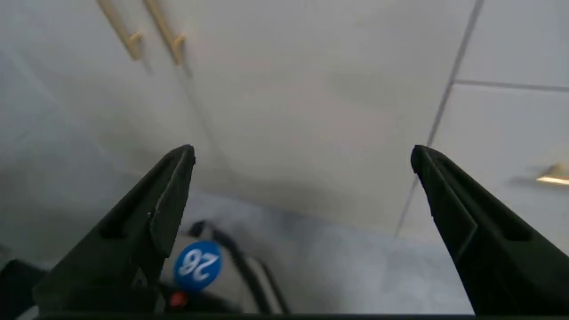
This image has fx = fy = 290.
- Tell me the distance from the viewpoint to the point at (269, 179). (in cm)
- Its depth is about 66.7 centimeters.
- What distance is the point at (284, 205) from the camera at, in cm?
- Approximately 76.7 centimeters.
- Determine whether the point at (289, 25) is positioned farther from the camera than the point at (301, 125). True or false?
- false
